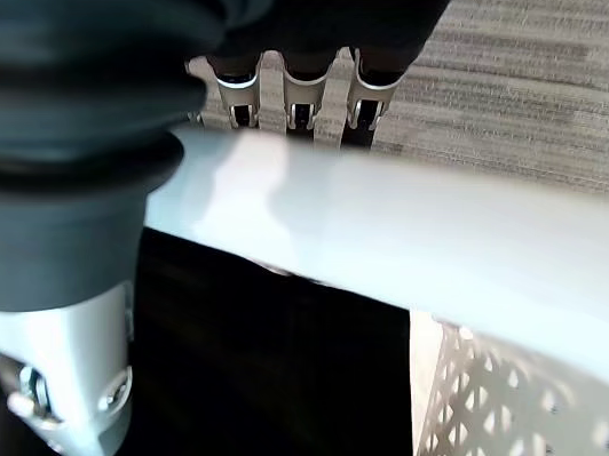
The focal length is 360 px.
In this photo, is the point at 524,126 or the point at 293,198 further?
the point at 524,126

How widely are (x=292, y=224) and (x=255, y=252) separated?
0.013 metres

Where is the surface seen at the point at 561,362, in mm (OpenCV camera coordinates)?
(66, 35, 98)

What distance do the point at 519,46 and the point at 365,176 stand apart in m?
0.591

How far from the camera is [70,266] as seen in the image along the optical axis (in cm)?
6.2

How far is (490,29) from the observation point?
1.808 ft

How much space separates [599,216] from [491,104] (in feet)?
1.795

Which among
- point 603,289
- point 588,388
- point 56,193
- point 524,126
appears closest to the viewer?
point 56,193

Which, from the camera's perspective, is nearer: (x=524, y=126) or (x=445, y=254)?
(x=445, y=254)

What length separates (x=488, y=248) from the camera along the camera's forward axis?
81 mm

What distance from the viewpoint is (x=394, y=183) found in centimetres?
8.9

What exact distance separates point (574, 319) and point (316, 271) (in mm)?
54

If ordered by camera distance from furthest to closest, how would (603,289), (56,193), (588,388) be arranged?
(588,388), (603,289), (56,193)

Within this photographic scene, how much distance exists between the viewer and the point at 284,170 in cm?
9.2

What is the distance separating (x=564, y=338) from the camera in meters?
0.080

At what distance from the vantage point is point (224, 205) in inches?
3.59

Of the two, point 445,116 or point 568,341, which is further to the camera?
point 445,116

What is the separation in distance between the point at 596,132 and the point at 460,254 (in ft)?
1.955

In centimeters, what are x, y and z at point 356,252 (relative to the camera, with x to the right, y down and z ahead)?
(1.2, 0.5, 8.4)

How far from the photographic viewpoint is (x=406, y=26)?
9.6 centimetres

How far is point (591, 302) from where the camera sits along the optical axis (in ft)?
0.256

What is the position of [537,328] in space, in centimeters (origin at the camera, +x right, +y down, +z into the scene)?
(5.0, 2.2, 8.1)

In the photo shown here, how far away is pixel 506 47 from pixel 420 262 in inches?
23.53
